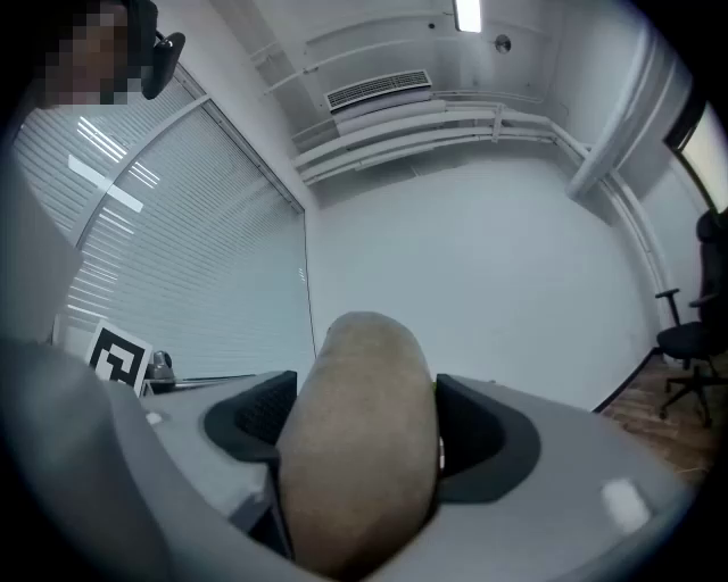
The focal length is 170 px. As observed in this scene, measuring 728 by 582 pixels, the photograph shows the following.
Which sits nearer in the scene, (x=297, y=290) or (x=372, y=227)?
(x=297, y=290)

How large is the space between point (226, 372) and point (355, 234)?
133.2 cm

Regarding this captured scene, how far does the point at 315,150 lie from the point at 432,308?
156.3 cm

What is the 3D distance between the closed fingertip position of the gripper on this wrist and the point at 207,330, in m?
0.655

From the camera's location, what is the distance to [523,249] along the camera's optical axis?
1051 millimetres

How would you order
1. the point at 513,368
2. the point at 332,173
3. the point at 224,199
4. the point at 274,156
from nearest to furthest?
1. the point at 224,199
2. the point at 513,368
3. the point at 274,156
4. the point at 332,173

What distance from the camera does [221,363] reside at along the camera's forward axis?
1.570 feet

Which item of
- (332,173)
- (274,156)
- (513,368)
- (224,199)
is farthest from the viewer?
(332,173)

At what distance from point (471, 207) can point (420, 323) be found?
1.083 meters

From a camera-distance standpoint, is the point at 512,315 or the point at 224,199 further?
the point at 512,315

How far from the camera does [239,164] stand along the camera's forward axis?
707 millimetres

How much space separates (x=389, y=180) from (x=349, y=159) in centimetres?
45.9

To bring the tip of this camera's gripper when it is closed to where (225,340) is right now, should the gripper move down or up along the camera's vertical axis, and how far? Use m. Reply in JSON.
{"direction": "down", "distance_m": 0.135}

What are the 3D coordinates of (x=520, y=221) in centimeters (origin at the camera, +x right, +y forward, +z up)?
(130.8, 110.4, 58.6)

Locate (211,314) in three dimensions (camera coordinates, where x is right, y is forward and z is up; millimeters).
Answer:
(-556, 492, -87)

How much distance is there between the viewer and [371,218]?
1477 millimetres

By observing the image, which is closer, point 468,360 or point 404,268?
point 468,360

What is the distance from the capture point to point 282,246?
982 millimetres

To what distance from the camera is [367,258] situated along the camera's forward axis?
1383 millimetres

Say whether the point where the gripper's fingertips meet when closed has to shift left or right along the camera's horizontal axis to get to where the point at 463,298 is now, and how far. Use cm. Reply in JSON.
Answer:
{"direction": "right", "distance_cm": 69.1}

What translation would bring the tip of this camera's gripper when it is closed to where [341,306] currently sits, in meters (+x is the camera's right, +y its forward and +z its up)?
(-0.182, 1.234, -0.075)

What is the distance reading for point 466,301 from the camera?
1095mm

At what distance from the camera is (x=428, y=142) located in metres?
1.226

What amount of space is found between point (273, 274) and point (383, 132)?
4.606ft

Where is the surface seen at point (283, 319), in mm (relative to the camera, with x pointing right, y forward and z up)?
(-431, 846, -157)

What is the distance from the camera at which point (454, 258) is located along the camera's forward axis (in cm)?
119.4

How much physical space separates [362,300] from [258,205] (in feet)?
3.103
